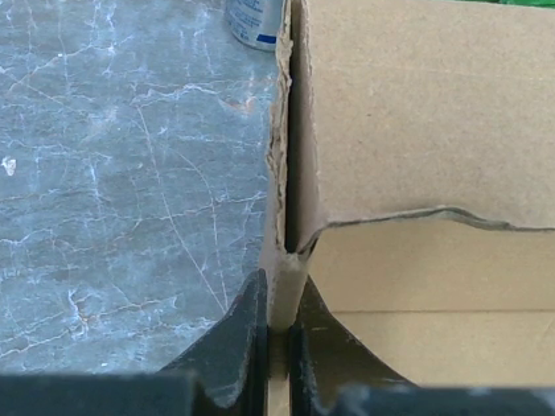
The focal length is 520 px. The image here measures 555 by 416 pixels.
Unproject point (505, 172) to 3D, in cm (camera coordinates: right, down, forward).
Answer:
(3.6, -0.6, 8.1)

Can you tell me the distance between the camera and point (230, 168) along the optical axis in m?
0.282

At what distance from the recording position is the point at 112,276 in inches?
10.00

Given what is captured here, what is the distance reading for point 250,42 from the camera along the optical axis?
303 mm

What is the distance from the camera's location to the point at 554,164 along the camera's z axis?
0.082 metres

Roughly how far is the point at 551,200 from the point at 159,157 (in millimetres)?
228

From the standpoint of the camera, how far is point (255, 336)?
10.3cm

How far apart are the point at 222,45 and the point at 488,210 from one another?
25.9 centimetres

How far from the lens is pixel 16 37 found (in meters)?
0.291

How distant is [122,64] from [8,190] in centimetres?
9.3

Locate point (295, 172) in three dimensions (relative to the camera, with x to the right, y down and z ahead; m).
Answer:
(0.003, -0.006, 0.091)

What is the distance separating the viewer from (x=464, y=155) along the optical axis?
0.082 meters

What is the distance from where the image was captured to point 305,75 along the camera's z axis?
9.2cm

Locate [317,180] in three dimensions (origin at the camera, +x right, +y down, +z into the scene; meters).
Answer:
(0.006, -0.004, 0.078)

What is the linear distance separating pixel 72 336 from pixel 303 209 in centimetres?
19.7

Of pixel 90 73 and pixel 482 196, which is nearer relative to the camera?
pixel 482 196

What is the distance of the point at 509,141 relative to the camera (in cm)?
8.4

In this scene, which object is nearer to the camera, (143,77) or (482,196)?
(482,196)

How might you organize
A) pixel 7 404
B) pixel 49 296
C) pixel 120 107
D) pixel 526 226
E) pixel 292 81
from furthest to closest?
pixel 120 107
pixel 49 296
pixel 292 81
pixel 526 226
pixel 7 404

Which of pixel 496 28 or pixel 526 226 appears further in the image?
pixel 496 28

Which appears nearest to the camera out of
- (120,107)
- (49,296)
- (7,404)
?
(7,404)

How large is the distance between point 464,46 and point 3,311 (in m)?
0.232
